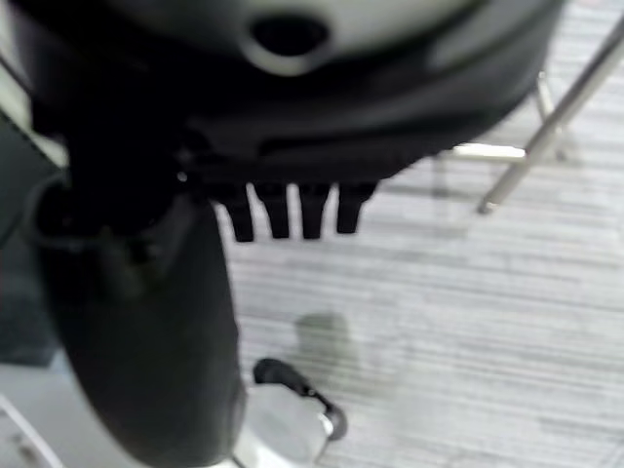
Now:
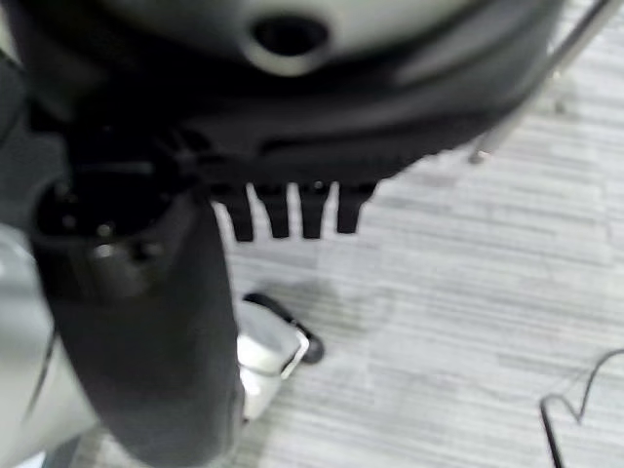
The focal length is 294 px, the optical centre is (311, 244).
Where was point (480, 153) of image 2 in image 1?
[488, 204]
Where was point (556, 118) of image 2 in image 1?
[559, 166]
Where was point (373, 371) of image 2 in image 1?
[403, 446]
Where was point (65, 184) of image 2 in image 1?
on the gripper
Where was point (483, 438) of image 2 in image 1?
out of view
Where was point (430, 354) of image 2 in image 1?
[464, 423]
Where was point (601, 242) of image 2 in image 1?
out of view
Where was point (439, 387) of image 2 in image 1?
[479, 463]
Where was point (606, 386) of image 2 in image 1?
out of view
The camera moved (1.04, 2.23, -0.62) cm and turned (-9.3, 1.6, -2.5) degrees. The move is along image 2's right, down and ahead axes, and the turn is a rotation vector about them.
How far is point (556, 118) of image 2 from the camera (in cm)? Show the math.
In image 1: (559, 166)
Lens distortion: small
Corrected for the turn = (559, 166) rotated by (9.3, -1.6, 2.5) degrees = (563, 126)
Parallax in y = 126 - 118 = 8 px, too small to triangulate
Depth ≈ 73.7 cm
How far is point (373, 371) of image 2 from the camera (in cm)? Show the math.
In image 1: (403, 446)
Lens distortion: small
Corrected for the turn = (403, 446) rotated by (9.3, -1.6, 2.5) degrees = (379, 384)
Parallax in y = 384 - 371 = 13 px
Pixels from centre = 384 - 244 = 140 px
Depth = (focal length · move down - pixels from centre · move ahead) / parallax = (294 · 2.23 - 140 · (-0.62)) / 13 = (655.62 - (-86.8)) / 13 = 742.42 / 13 = 57.1 cm
